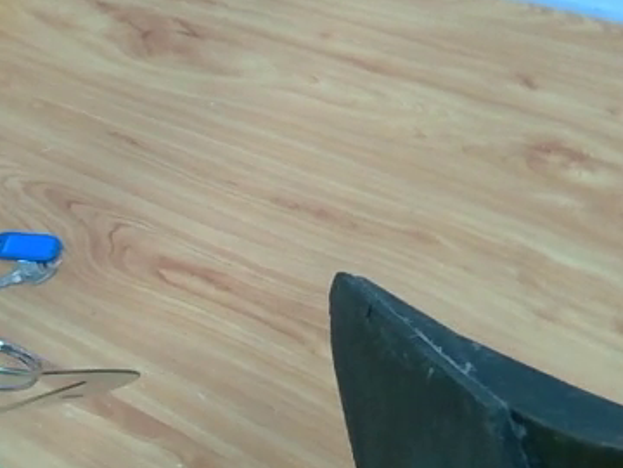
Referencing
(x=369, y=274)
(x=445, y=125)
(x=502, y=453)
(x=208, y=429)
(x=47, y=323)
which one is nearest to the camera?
(x=502, y=453)

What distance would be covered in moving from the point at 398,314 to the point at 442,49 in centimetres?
49.9

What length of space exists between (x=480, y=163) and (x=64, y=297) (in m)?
0.284

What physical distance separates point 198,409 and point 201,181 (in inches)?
6.47

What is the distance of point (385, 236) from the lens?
485mm

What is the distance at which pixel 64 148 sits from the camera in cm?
51.6

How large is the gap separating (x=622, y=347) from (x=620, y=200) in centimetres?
10.6

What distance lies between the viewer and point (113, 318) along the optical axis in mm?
437

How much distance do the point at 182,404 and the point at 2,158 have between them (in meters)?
0.234

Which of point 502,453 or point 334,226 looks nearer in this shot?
point 502,453

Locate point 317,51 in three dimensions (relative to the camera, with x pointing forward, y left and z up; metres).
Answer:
(0.588, -0.003, 0.142)

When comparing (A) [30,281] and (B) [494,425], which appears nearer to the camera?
(B) [494,425]

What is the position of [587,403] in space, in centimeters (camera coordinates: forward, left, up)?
(8.9, -2.9, -1.8)

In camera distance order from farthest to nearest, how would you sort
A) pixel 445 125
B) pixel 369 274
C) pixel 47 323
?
pixel 445 125
pixel 369 274
pixel 47 323

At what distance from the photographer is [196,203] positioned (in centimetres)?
49.3

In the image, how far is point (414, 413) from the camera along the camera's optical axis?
108mm

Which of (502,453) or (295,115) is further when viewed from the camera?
(295,115)

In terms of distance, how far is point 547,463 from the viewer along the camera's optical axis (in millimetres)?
77

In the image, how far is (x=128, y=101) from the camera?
1.797ft

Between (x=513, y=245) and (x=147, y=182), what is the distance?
0.764ft

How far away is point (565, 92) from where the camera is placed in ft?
1.859

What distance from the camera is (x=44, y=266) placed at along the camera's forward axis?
0.454 m

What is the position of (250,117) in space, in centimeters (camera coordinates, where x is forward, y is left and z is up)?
(54.2, 4.6, 8.5)
